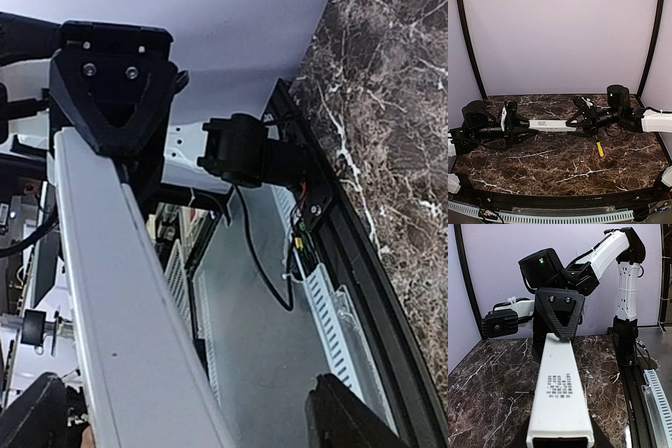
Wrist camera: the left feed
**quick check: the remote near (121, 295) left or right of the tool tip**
Left

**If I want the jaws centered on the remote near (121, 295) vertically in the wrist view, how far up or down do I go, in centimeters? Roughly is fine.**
Up 2 cm

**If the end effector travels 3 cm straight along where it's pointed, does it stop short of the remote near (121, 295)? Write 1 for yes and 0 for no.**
0

